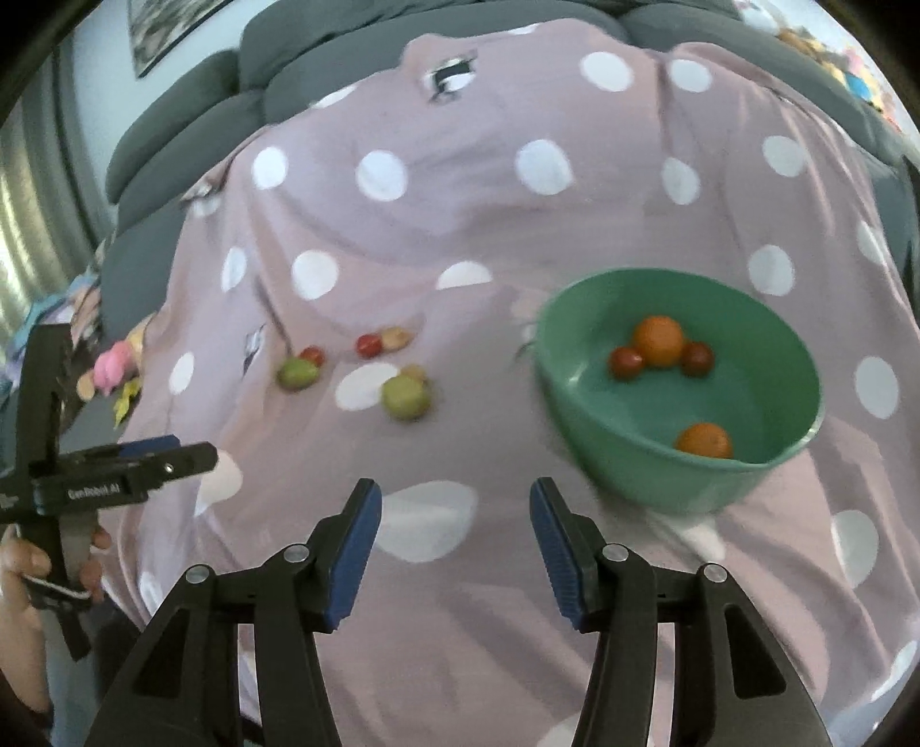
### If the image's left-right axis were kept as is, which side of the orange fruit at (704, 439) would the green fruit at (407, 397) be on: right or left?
Left

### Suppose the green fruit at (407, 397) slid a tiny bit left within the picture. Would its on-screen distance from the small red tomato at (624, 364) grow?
Yes

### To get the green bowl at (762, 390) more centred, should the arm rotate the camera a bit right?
Yes

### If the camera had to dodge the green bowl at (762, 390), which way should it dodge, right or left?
Left

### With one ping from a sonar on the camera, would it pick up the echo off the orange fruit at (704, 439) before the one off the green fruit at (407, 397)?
Yes

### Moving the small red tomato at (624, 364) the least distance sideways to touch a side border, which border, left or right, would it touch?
Right

